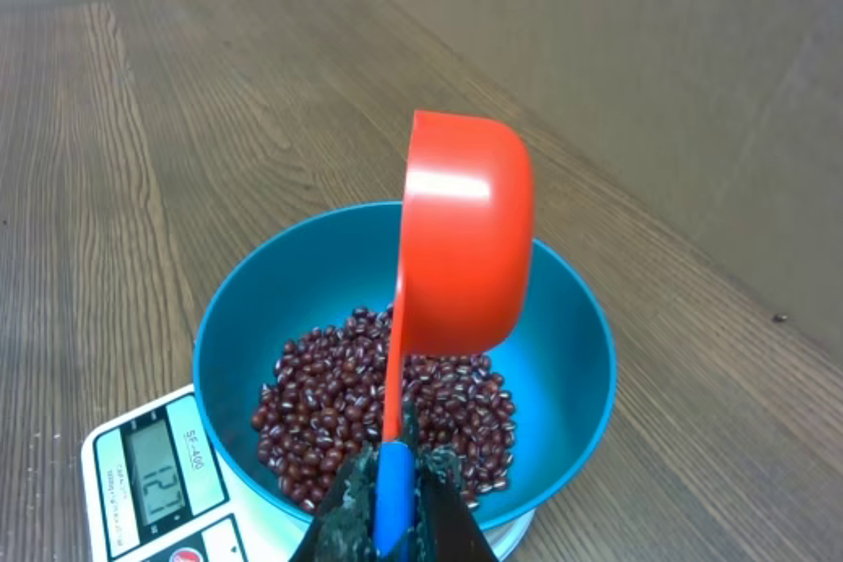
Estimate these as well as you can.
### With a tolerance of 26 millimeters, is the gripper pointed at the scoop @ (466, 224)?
no

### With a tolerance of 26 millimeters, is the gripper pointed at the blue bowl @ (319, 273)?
no

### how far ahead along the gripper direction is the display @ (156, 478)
4.9 inches in the pointing direction.

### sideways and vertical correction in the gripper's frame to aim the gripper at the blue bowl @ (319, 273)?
It's 1.9 inches to the left and 1.4 inches down.

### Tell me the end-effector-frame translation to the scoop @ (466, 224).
The TCP reaches the scoop @ (466, 224) after a tool-frame translation of 0.5 inches to the right, 1.5 inches up and 1.3 inches forward.

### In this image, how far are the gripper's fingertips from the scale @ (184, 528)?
7.6 inches from the fingertips.

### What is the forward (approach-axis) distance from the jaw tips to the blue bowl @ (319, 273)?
7.2 inches.

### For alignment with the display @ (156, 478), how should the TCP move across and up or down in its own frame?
To line the gripper up with the display @ (156, 478) in its own frame, it should move 4.9 inches to the left and 4.7 inches down.

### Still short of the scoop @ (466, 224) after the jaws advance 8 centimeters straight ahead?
no

